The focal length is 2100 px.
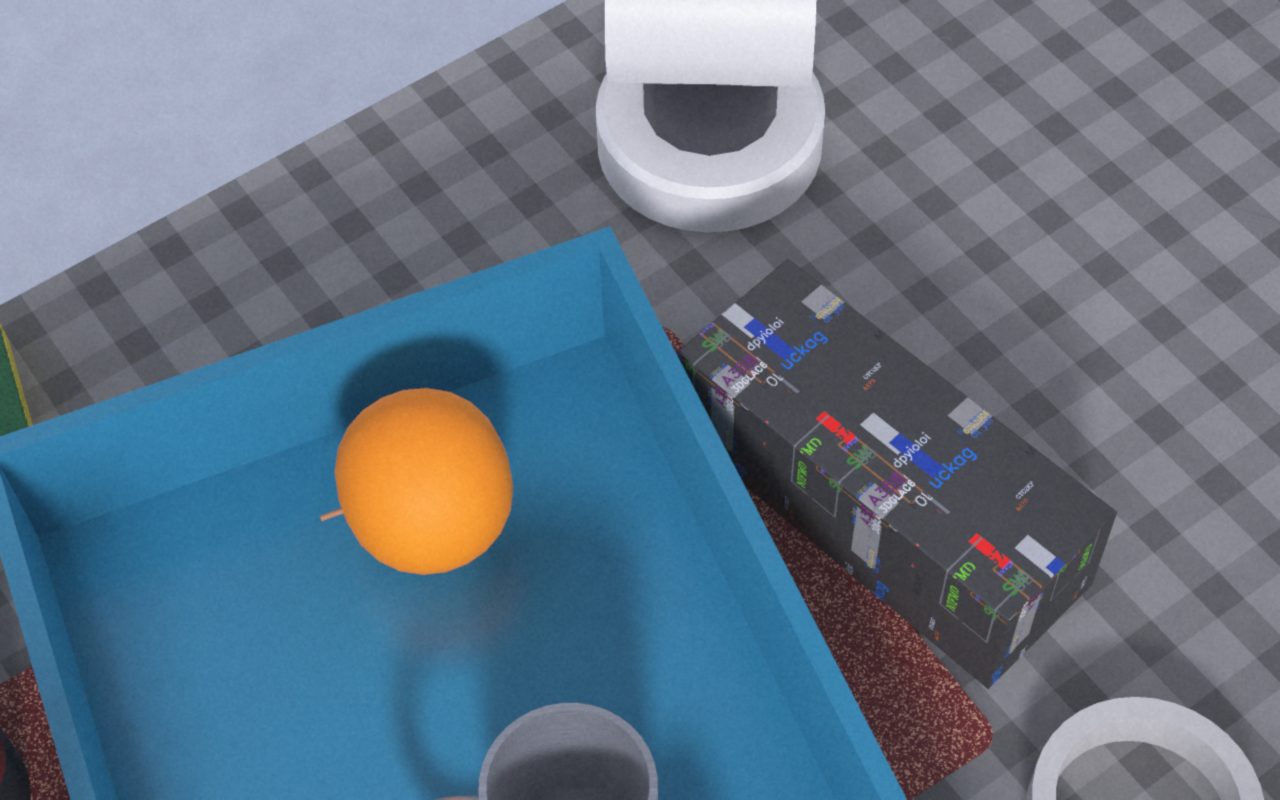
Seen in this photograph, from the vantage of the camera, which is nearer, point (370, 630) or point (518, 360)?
point (370, 630)

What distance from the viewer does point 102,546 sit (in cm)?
96.6

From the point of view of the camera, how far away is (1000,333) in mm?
1024

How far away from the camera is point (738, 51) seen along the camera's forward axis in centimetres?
96.4

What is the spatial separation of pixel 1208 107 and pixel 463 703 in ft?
1.648

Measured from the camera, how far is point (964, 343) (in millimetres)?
1021

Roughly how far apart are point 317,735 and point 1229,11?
2.032 ft

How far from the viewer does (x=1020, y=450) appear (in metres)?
0.906

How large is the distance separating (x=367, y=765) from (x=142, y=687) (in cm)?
10.9

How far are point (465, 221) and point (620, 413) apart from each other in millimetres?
142

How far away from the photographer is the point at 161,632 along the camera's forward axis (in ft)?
3.090

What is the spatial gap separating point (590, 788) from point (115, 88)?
1.258 metres

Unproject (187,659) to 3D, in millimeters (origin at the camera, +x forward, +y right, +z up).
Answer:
(934, -201, -115)

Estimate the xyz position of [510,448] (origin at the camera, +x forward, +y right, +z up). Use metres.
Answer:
(0.990, -0.061, -0.023)

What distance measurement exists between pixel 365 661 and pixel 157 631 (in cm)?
9.6

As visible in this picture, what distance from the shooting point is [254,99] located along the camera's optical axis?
195.7cm

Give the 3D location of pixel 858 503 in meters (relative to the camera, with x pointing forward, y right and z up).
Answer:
(0.898, 0.093, -0.044)

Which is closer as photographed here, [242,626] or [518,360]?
[242,626]

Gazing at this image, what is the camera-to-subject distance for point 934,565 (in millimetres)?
882

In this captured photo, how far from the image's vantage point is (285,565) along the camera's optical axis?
3.146 feet

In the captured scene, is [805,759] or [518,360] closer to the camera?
[805,759]
